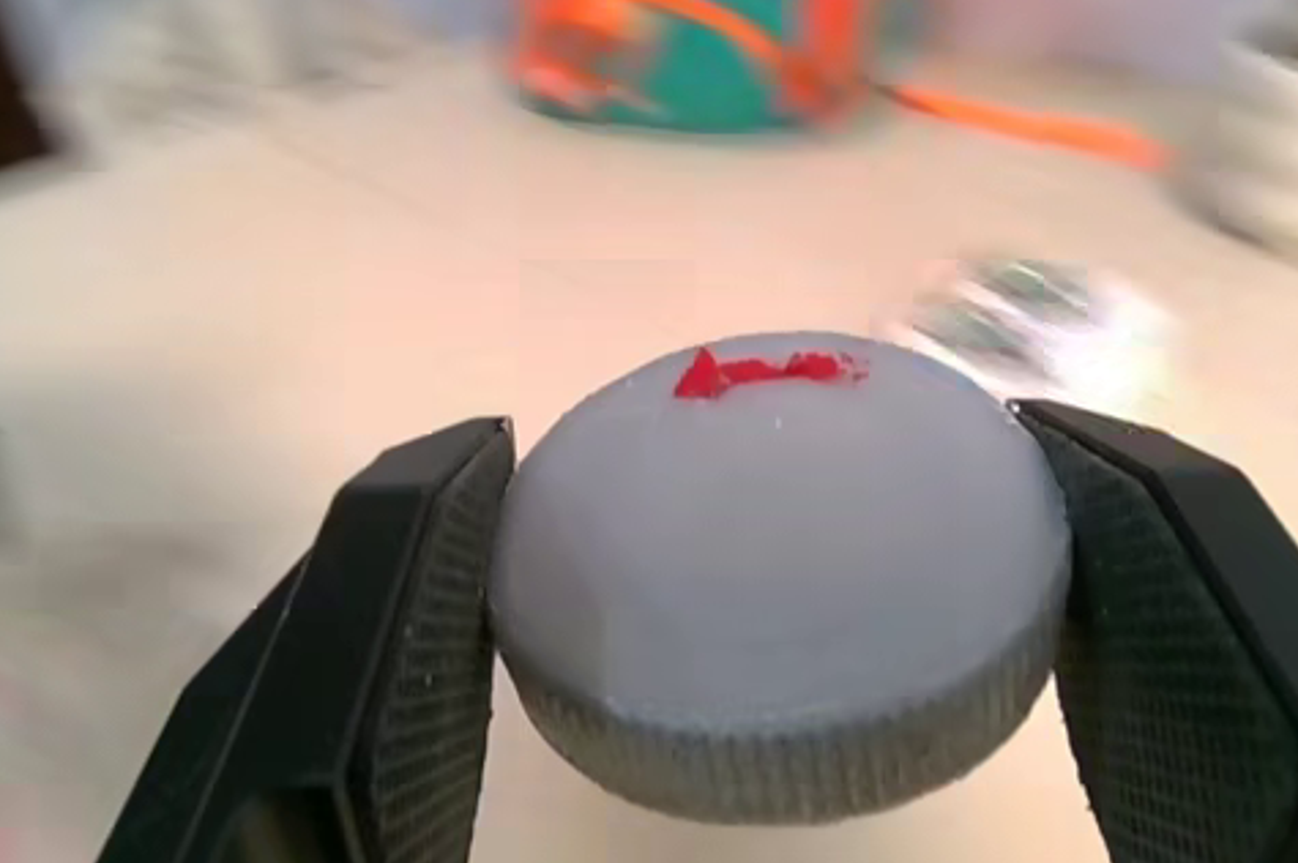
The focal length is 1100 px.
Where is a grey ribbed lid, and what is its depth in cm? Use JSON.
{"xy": [777, 593], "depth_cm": 7.8}
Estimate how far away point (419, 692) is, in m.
0.069
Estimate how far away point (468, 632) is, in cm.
8.1
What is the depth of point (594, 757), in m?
0.078
